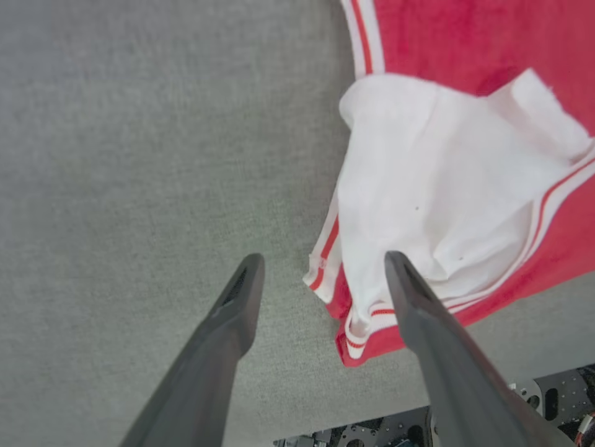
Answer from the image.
* **depth reading for the crumpled white sleeve at (x=447, y=185):** 13.3 centimeters.
* **the spot at (x=332, y=354) to the spot at (x=251, y=186) depth separation:** 3.0 centimeters.
* **the spot at (x=377, y=316) z-depth:** 15.3 centimeters.
* **the spot at (x=351, y=356) camera distance:** 16.5 centimeters.
